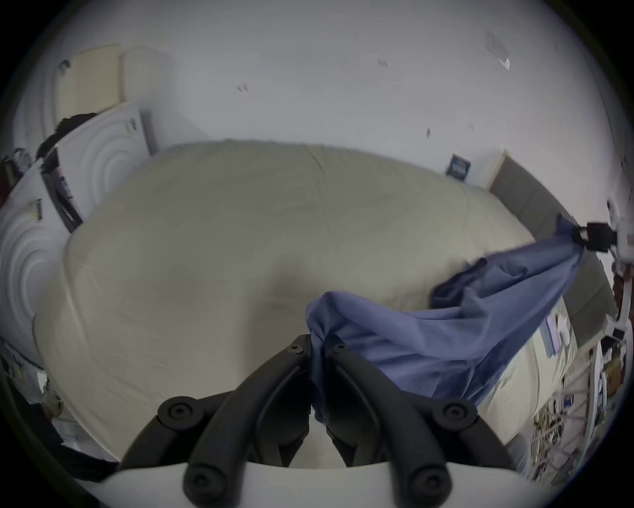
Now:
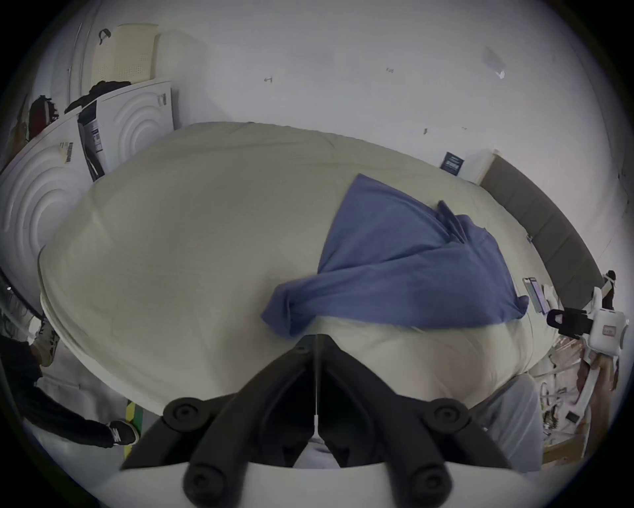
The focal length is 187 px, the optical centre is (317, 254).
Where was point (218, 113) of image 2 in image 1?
[194, 132]
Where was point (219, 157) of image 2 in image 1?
[184, 213]
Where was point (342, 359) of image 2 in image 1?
on the gripper
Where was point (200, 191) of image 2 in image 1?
[163, 281]
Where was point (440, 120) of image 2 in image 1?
[444, 120]
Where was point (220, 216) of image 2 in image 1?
[186, 328]
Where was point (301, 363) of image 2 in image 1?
on the gripper
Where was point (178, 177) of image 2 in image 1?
[141, 253]
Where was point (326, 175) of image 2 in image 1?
[307, 236]
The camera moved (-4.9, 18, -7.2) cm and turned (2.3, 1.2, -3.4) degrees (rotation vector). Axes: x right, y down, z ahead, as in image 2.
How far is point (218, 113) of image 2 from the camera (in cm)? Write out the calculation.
Match in image 1: (194, 132)
Lens distortion: too large to triangulate
Estimated depth ≈ 85.5 cm
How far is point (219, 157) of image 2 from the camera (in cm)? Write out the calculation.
Match in image 1: (184, 213)
Lens distortion: too large to triangulate
Estimated depth ≈ 45.9 cm
